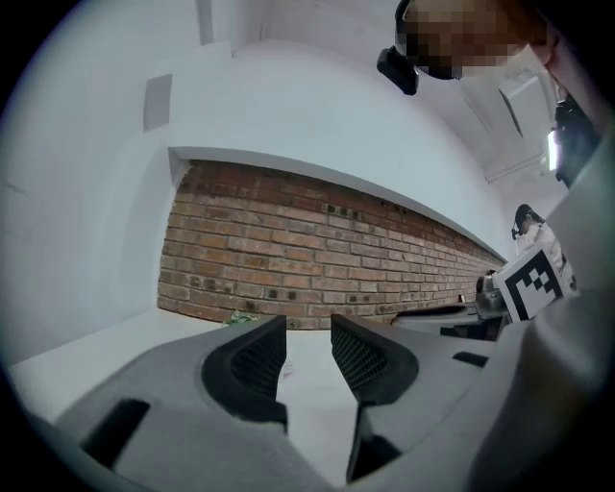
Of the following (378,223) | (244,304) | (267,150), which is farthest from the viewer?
(378,223)

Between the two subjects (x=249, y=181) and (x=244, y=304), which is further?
(x=249, y=181)

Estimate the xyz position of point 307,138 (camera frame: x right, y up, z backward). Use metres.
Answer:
(-0.003, 0.442, -0.528)

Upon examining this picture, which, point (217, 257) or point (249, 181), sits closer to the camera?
point (217, 257)

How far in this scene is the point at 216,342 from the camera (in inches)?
1.98

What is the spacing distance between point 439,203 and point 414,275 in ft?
1.624

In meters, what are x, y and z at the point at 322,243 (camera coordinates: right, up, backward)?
(0.066, 0.005, -0.646)

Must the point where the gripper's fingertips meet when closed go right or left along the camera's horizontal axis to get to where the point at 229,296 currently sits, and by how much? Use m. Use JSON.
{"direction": "left", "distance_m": 0.319}

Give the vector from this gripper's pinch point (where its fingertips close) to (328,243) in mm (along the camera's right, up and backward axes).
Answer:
(85, 58, -544)

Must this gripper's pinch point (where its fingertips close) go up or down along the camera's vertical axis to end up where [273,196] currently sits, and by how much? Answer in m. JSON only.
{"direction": "up", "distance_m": 0.269}

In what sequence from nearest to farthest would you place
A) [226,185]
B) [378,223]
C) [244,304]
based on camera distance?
[244,304] → [226,185] → [378,223]

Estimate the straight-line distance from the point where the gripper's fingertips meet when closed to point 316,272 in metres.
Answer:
0.516

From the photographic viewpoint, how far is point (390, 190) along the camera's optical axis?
2.027ft

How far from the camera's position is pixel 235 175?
590 mm

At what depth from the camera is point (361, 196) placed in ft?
2.430

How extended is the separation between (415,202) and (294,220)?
655 mm

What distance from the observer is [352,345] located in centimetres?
7.2

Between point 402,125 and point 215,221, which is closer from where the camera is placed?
point 215,221

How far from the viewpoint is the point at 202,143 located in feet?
1.377

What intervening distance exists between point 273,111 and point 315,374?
971mm

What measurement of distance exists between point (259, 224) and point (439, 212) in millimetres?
1035

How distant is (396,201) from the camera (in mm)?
707

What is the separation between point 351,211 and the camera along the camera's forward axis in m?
0.709

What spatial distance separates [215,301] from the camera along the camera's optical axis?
0.500 metres

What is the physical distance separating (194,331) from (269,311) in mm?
289

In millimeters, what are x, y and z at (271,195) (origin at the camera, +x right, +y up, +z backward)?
(-162, 220, -620)

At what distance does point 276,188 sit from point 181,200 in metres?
0.442
